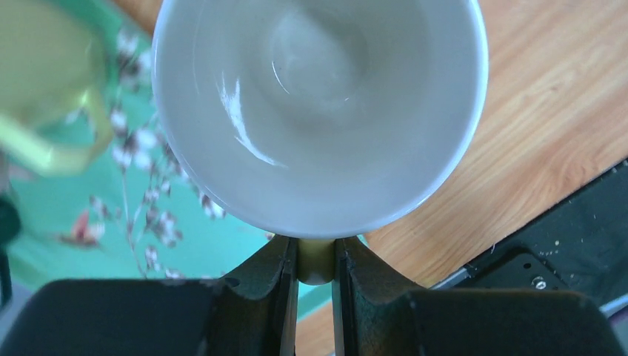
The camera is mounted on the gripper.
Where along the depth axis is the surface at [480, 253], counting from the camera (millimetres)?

283 mm.

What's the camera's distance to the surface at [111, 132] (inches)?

7.6 in.

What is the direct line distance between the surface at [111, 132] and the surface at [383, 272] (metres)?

0.190 m.

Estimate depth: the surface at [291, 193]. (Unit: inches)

3.9 in.

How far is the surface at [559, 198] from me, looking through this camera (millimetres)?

252 mm.

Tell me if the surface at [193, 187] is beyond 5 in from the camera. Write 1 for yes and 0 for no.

1

